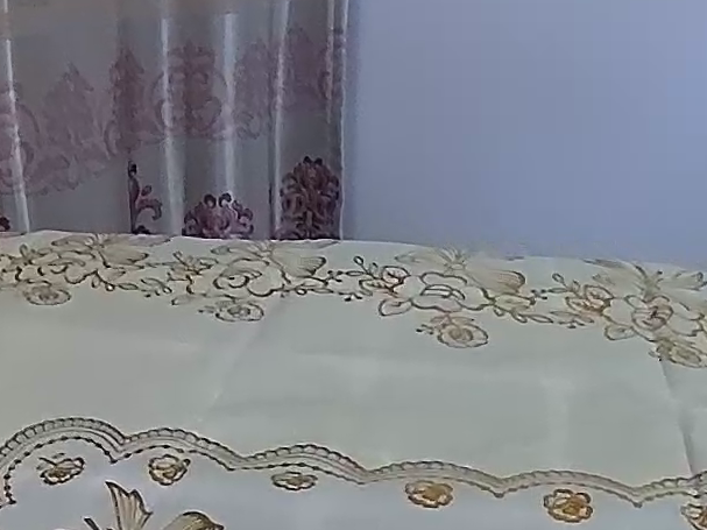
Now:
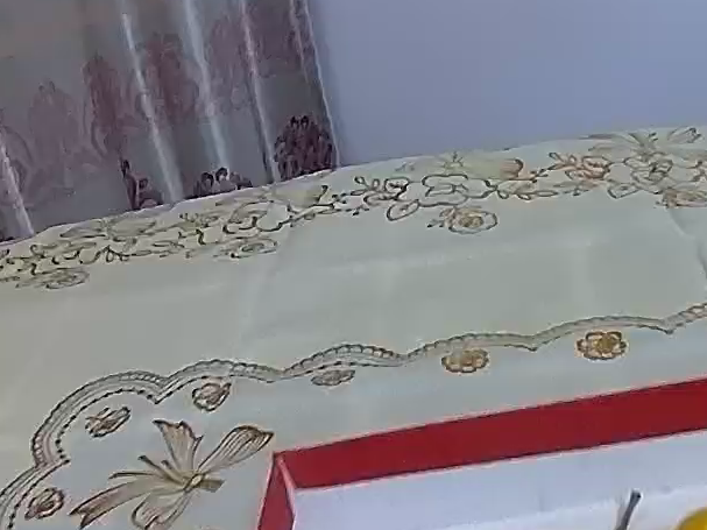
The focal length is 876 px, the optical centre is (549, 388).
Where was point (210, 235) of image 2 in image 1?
[199, 285]
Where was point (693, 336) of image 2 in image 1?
[661, 513]
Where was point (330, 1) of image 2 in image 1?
[367, 49]
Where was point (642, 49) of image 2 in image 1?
[663, 164]
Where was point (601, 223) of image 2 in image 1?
[590, 364]
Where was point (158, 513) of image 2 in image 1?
out of view
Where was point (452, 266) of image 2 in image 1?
[433, 380]
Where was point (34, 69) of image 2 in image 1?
[63, 53]
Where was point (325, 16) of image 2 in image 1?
[360, 63]
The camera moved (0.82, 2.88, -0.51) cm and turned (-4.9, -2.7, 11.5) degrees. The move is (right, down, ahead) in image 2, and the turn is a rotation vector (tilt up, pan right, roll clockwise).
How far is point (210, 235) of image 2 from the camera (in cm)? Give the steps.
Match in image 1: (199, 285)
Lens distortion: too large to triangulate
Depth by eye ≈ 48.3 cm
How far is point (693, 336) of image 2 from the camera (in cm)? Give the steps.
Match in image 1: (661, 513)
Lens distortion: small
With the camera's turn undone = (661, 513) rotated by (4.9, 2.7, -11.5) degrees = (717, 410)
Parallax in y = 410 - 336 = 74 px
Pixels from centre = 410 - 388 = 22 px
Depth = (focal length * move down - pixels from centre * move ahead) / parallax = (876 * 2.88 - 22 * (-0.51)) / 74 = (2522.88 - (-11.22)) / 74 = 2534.1 / 74 = 34.2 cm
